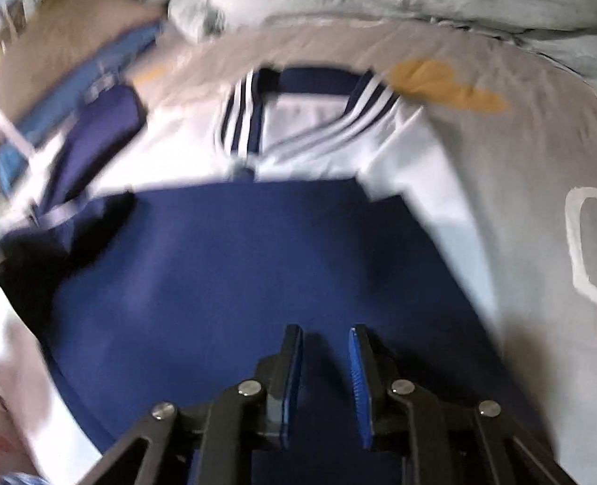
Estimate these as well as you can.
- If you stretched a string from the bed sheet at (539, 140) straight to the folded navy sleeve at (253, 270), how long would it be?
- 26.3 cm
- Could you estimate how far the collar at (309, 101) is from the camera?
- 26.1 cm
- Farther one, the jacket at (422, 167) or the folded navy sleeve at (253, 270)?
- the jacket
- Quick one: the surface at (191, 329) or the bed sheet at (539, 140), which is farther out from the camera?
- the bed sheet at (539, 140)
